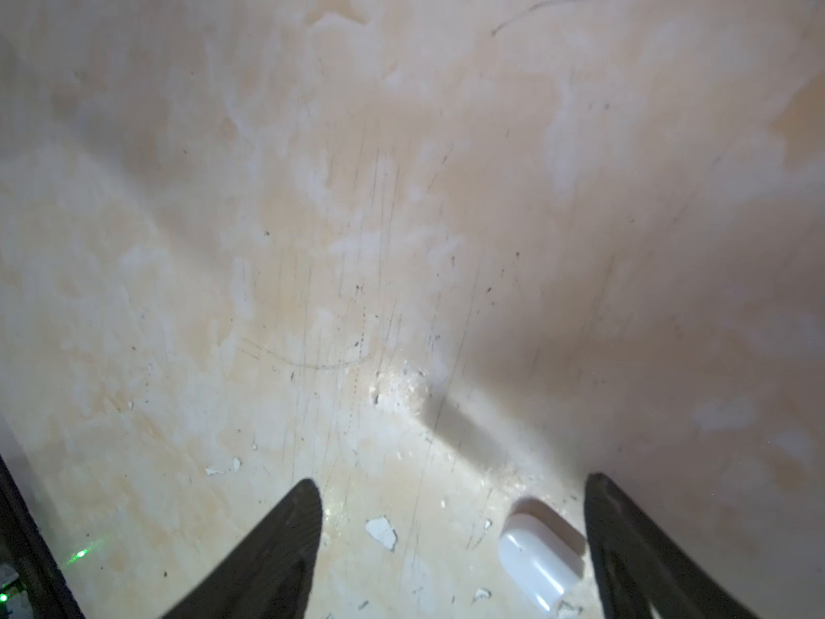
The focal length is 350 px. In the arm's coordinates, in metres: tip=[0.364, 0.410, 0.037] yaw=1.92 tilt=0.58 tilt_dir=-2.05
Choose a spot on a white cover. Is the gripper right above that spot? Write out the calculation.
White cover: at (537, 558)
Going straight down, the gripper lands at: (475, 466)
Gap right in the picture ≈ 0.020 m
Gap up in the picture ≈ -0.020 m
Picture right, in the arm's axes = (cos(yaw), sin(yaw)) = (cos(1.92), sin(1.92)) = (-0.342, 0.940)
Picture up, in the arm's axes = (-sin(yaw), cos(yaw)) = (-0.940, -0.342)
Move = gap right × picture right + gap up × picture up = 0.020 × (-0.342, 0.940) + (-0.020) × (-0.940, -0.342) = (0.012, 0.026) m
New position = tip + move = (0.364, 0.410) + (0.012, 0.026) = (0.376, 0.436) m
Length of the move = √(0.012² + 0.026²) = 0.029 m
Lined up (within 0.02 m)? 0.029 ≥ 0.02, so no
